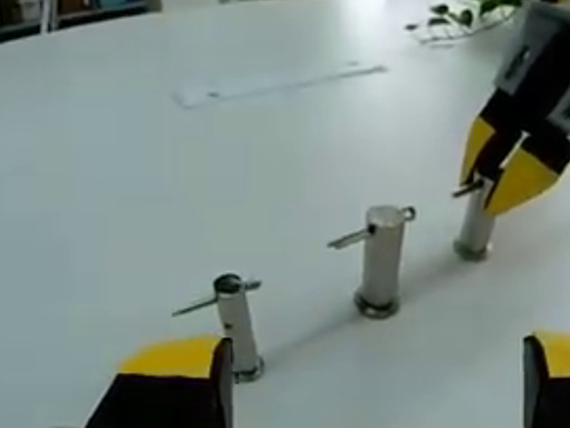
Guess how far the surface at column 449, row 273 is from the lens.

About 10.5 in

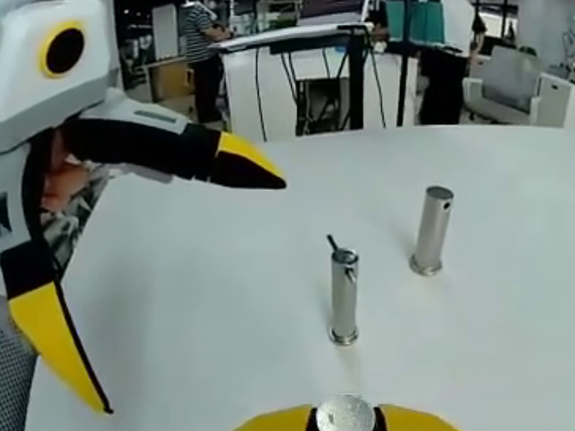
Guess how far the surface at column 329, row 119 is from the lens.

About 95.5 in

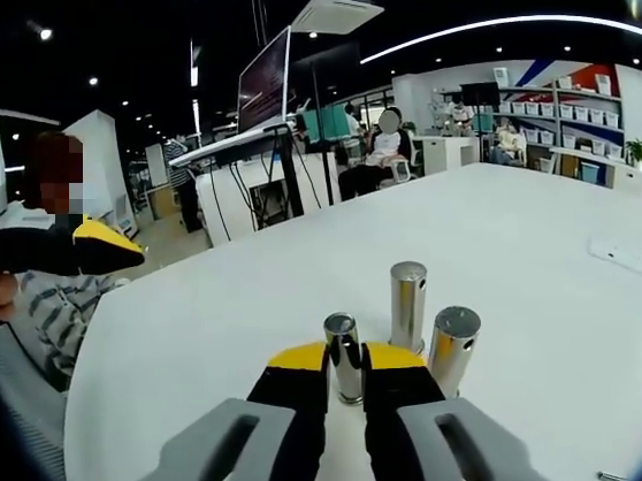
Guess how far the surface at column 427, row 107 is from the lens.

About 183.8 in

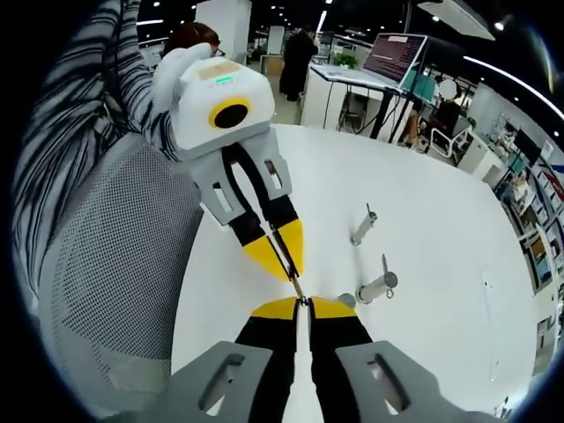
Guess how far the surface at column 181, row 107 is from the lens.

About 3.1 in

